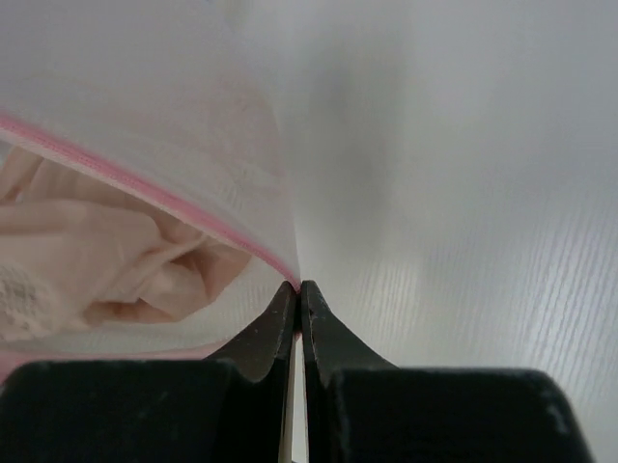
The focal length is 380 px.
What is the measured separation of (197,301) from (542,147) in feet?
0.83

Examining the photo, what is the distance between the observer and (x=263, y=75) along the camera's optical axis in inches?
13.52

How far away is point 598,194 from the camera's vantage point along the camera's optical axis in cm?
25.3

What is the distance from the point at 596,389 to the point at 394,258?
0.535 feet

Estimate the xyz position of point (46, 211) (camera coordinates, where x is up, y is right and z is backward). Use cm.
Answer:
(0.9, -10.2, -14.6)

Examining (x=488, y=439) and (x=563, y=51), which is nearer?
(x=488, y=439)

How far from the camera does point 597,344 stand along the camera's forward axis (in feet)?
0.84

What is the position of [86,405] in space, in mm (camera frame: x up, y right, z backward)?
(-14, -19, -31)

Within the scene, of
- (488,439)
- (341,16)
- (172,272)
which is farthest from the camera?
(341,16)

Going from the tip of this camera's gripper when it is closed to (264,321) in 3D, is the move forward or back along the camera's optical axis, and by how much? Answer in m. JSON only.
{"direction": "back", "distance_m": 0.050}

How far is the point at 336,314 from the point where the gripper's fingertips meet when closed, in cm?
18.6

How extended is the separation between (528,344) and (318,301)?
0.752ft

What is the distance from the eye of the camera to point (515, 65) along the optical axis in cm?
26.8

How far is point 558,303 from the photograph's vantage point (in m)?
0.26

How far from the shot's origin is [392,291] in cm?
30.8

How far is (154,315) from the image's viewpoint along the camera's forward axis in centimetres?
16.3

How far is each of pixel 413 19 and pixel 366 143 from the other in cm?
10.1

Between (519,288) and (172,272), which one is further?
(519,288)

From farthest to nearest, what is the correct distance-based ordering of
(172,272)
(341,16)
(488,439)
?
(341,16), (172,272), (488,439)

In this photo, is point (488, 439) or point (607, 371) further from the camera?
point (607, 371)

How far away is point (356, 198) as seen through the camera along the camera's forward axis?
0.32 meters

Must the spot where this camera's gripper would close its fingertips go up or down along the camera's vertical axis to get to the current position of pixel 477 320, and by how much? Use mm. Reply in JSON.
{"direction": "down", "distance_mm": 45}

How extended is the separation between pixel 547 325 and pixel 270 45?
0.32m

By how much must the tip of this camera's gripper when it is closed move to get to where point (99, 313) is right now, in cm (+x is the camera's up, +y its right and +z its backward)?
(-1.3, -8.4, -0.9)

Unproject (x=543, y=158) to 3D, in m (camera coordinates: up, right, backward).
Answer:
(0.054, 0.165, -0.264)

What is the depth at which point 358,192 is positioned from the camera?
315 mm

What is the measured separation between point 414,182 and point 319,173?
81 millimetres
